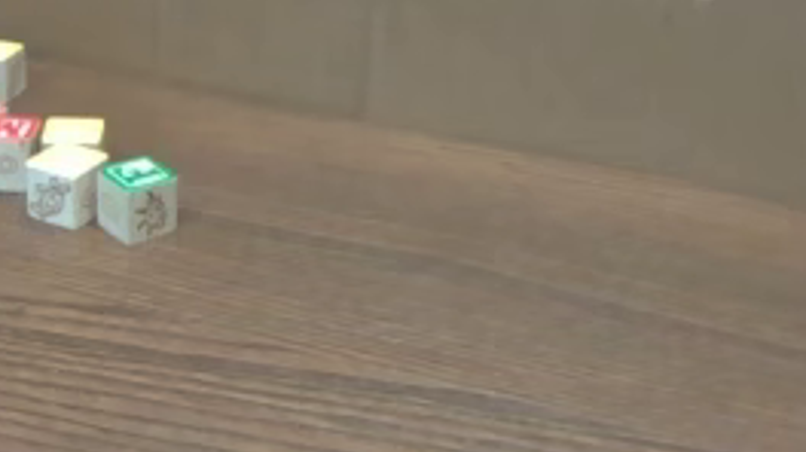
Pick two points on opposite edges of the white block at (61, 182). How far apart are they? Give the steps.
True size ≈ 3.9 cm
Edges: (53, 221), (70, 144)
Size in pixels = √((70 - 53)² + (221 - 144)²) = 79 px
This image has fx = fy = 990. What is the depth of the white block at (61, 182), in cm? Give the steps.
Depth = focal length × true size / size in pixels = 990 × 3.9 / 79 = 48.9 cm
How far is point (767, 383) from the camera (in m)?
0.436
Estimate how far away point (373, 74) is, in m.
0.641
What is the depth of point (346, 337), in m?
0.435
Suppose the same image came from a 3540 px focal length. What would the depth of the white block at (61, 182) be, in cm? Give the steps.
Depth = focal length × true size / size in pixels = 3540 × 3.9 / 79 = 174.8 cm
